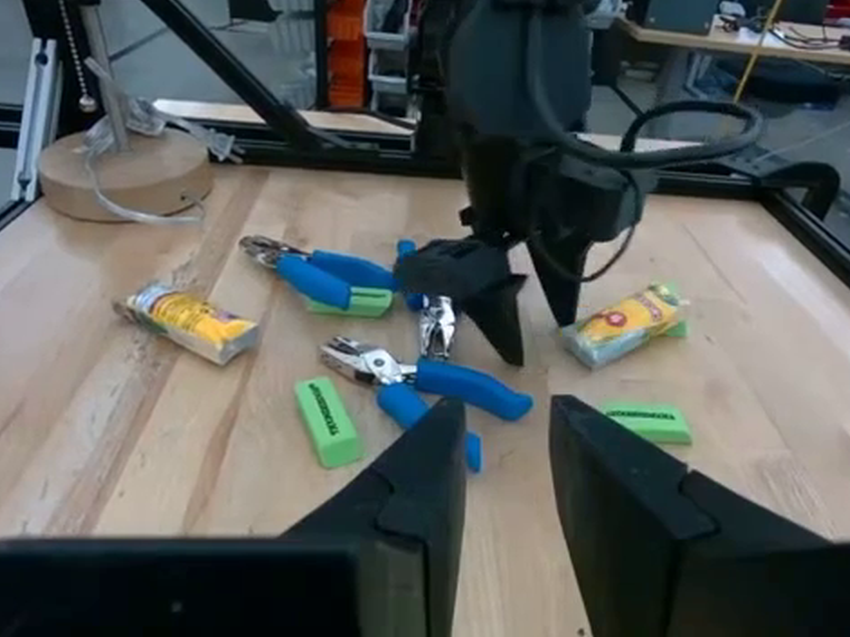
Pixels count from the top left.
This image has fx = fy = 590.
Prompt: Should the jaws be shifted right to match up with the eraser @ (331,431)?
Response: No.

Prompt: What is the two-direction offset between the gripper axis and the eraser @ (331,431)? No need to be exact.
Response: Left by 7 cm, down by 11 cm.

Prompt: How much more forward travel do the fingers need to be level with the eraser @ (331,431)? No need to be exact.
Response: 18 cm.

